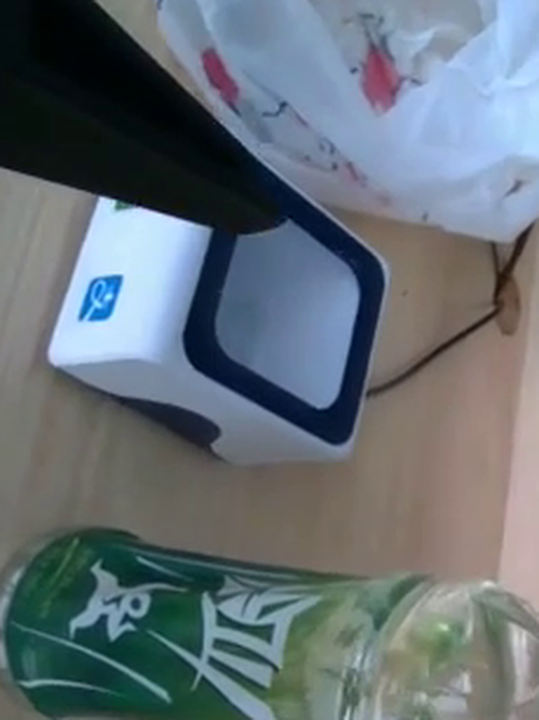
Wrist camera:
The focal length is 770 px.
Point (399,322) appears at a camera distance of 0.49 meters.
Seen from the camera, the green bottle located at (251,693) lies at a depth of 0.18 meters.
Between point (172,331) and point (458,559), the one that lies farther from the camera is point (458,559).
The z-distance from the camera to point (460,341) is 0.55 meters.
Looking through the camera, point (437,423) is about 0.52 meters away.
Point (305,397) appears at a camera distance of 0.31 meters.
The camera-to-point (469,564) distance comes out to 0.54 meters.
